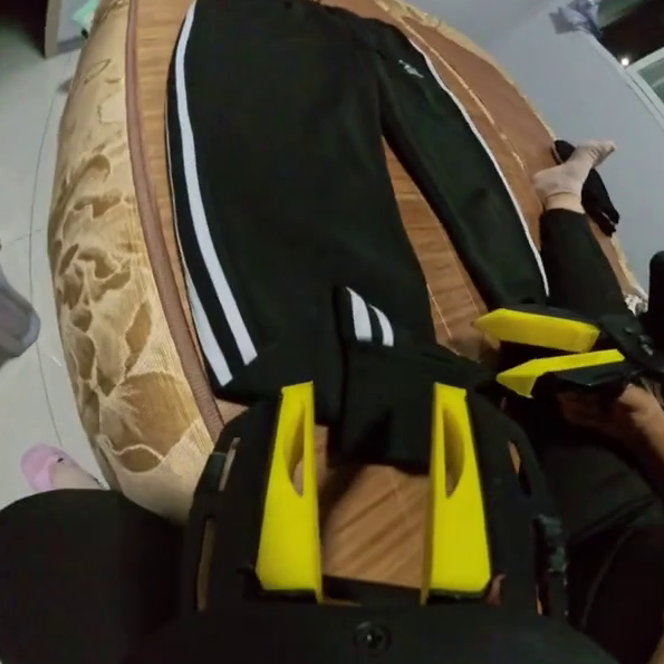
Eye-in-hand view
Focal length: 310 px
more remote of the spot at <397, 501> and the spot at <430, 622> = spot at <397, 501>
